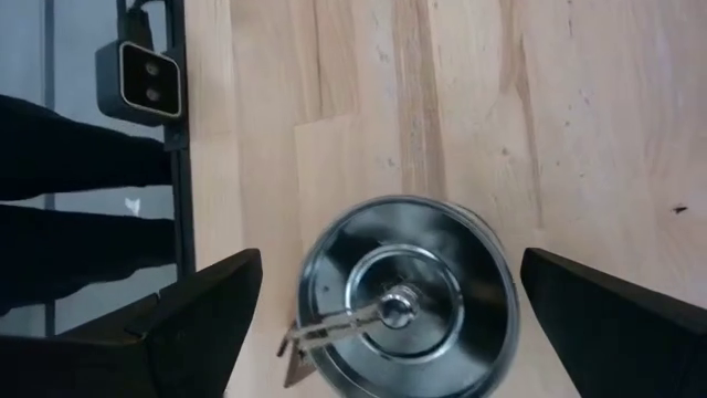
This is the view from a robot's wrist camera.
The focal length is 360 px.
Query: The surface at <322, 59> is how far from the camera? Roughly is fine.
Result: 0.23 metres.
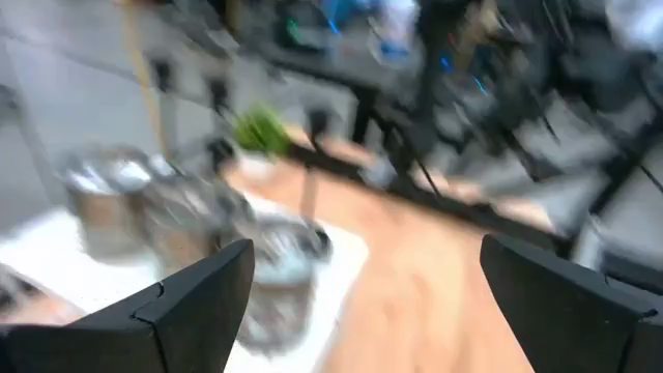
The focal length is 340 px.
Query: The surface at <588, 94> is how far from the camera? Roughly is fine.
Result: 0.37 metres.
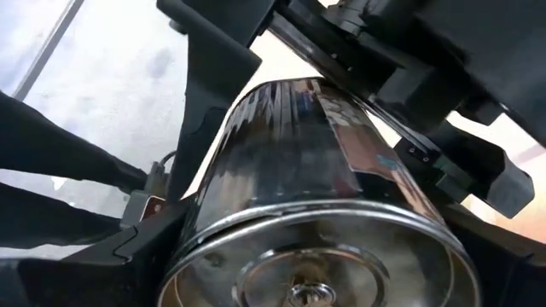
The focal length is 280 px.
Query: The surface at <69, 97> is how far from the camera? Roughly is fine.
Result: 1.36 metres.
